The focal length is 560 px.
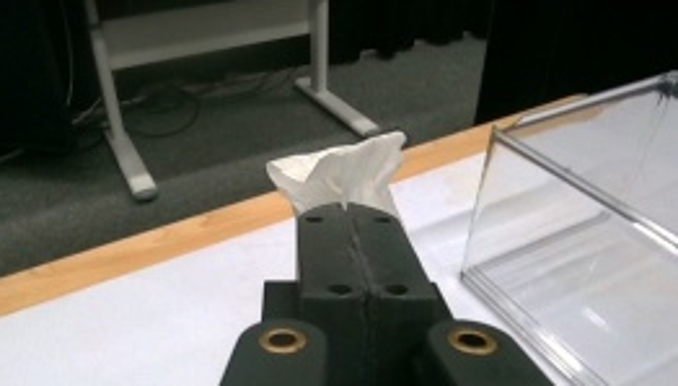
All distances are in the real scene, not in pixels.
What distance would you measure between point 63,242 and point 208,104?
2.689 feet

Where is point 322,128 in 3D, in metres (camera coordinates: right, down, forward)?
(-0.062, -0.217, 1.916)

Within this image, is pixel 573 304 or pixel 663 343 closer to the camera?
pixel 663 343

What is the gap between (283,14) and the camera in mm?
1913

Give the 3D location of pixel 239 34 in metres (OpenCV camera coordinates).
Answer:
(-0.336, -0.526, 1.878)

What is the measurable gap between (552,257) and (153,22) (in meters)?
1.670

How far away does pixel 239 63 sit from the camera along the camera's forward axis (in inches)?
86.37

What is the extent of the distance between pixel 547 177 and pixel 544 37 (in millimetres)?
1206

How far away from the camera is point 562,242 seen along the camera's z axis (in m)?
0.292

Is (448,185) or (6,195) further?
(6,195)

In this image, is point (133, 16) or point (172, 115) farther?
point (172, 115)

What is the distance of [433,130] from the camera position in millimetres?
1923

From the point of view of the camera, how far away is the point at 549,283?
12.10 inches

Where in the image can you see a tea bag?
(337, 174)

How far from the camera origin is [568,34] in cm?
134.1

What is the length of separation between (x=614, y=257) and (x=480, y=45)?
246.4cm

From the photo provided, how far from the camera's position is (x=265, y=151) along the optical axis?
179.0cm

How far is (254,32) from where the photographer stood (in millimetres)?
1902
